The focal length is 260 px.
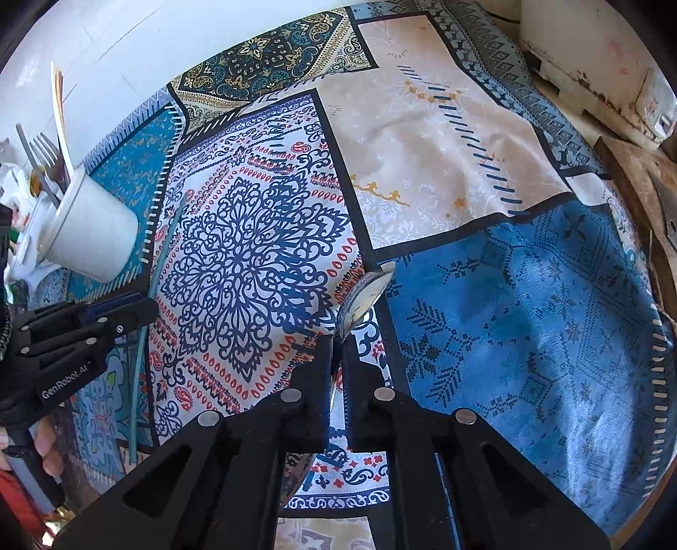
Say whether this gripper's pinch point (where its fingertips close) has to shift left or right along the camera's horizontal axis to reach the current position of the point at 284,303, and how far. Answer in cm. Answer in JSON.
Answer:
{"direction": "left", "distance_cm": 2.7}

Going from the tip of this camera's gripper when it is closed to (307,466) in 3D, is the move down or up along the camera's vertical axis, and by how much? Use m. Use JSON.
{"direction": "down", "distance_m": 0.058}

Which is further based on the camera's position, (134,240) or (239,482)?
(134,240)

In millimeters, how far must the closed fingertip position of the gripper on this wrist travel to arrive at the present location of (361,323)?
20

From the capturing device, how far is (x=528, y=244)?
11.7 centimetres

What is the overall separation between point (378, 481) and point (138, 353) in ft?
0.620

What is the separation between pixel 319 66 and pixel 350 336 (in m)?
0.299

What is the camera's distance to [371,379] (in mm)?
89

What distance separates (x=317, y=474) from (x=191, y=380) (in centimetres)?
9.5

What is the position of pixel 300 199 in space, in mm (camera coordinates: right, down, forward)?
(-20, -53, 164)

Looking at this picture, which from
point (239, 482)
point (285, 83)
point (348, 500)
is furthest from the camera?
point (285, 83)

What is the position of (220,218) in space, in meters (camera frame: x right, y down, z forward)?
(-0.083, -0.046, 0.179)

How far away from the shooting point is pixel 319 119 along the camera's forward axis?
0.192 metres

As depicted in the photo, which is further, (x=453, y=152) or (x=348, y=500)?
(x=453, y=152)

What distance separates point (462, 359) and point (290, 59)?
1.119 feet

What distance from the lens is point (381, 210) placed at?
146 millimetres

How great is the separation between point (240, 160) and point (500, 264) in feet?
0.677

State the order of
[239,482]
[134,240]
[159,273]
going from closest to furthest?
[239,482] < [159,273] < [134,240]

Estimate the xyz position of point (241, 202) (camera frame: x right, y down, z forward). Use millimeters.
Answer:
(-66, -57, 179)

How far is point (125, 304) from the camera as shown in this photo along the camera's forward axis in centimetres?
14.0

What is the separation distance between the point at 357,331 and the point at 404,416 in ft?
0.210

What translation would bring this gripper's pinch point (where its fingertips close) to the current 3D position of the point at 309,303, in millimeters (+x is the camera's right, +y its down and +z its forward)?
(-12, -24, 7)

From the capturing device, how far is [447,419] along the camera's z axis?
0.068m

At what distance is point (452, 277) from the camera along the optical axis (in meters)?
0.125

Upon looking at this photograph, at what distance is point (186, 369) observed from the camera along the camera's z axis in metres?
0.143

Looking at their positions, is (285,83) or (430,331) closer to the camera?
(430,331)

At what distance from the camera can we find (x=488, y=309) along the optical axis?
0.114 metres
